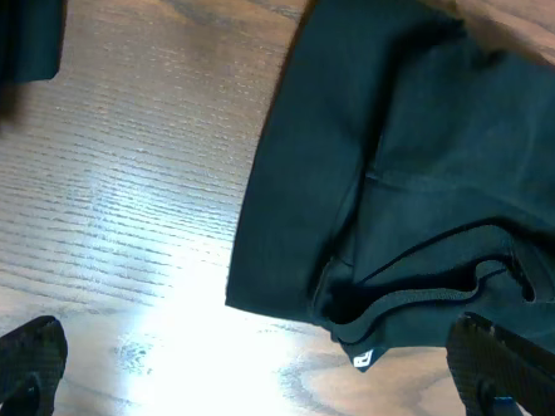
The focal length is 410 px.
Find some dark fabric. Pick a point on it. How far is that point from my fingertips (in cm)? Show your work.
Where the fingertips would meet: at (253, 336), depth ≈ 9.5 cm
Dark fabric: at (451, 197), depth ≈ 25.5 cm
Forward = object depth - fingertip depth = 25.5 - 9.5 = 16.0 cm
Right of the fingertips ≈ 12.3 cm
Down from the fingertips ≈ -3.0 cm
Distance = √(forward² + right² + down²) = √(16.0² + 12.3² + (-3.0)²) = 20.4 cm
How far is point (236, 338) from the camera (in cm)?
27.9
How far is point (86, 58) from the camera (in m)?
0.219
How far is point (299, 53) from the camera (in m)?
0.229
